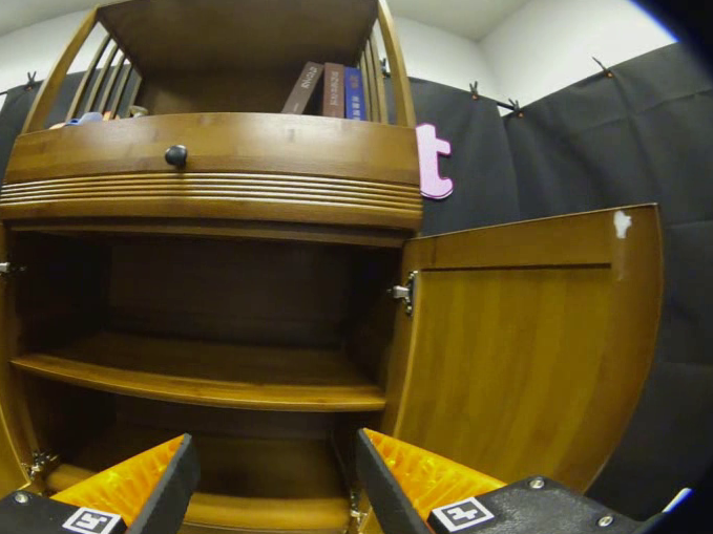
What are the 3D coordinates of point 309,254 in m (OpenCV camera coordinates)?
(-0.112, -0.034, 0.794)

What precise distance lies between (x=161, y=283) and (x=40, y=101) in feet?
1.813

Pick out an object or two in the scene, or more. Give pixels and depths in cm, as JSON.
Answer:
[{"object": "wooden shoe cabinet", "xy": [210, 172], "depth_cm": 34.1}, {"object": "bare inner shelf", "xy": [205, 381], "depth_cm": 40.7}]

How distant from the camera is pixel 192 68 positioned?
69.6cm

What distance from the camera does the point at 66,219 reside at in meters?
0.292

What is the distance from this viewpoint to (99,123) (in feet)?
1.005

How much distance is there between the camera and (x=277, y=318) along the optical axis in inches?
29.88

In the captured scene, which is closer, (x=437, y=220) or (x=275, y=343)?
(x=275, y=343)

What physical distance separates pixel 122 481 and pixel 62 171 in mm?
425

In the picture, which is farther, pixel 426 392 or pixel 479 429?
pixel 426 392

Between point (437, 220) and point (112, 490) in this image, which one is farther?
point (437, 220)

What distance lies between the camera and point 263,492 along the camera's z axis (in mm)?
478

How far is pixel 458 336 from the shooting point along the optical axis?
30.9cm

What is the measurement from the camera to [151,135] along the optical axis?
326 mm

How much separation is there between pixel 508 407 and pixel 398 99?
18.69 inches

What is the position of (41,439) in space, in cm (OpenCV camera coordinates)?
(-50.6, 34.2, 30.0)

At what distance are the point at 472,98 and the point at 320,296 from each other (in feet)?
3.911

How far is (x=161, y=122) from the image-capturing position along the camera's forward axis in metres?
0.332
